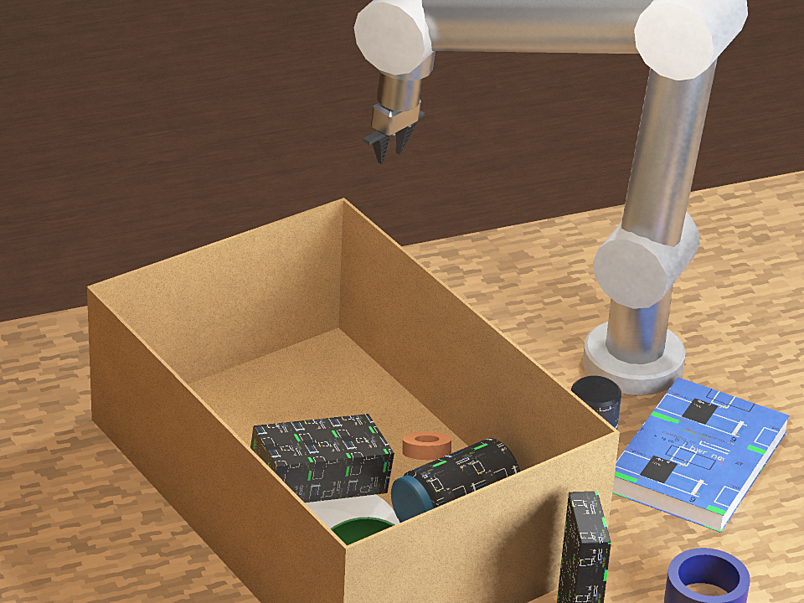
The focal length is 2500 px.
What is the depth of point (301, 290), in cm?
345.4
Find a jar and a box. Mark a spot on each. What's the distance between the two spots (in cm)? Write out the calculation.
Jar: pixel (451, 477), depth ≈ 314.5 cm
Box: pixel (327, 456), depth ≈ 316.5 cm
Gap in the image plane ≈ 16.0 cm
Depth gap = 316.5 − 314.5 = 2.0 cm
Straight-line distance = √(gap in the image plane² + depth gap²) = √(16.0² + 2.0²) = 16.1 cm
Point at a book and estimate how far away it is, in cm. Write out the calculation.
Location: (698, 454)
Edge pixels: (638, 431), (758, 475)
Apparent size = √((758 − 638)² + (475 − 431)²) = 128 px
Real size ≈ 16.9 cm
Depth = focal length × real size / apparent size = 2500 × 16.9 / 128 = 330.1 cm
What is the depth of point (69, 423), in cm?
334.3
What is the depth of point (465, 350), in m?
3.264
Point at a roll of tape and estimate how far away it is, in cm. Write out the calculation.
Location: (426, 445)
Edge pixels: (403, 445), (450, 445)
Apparent size = 450 − 403 = 47 px
Real size ≈ 6.1 cm
Depth = focal length × real size / apparent size = 2500 × 6.1 / 47 = 324.5 cm
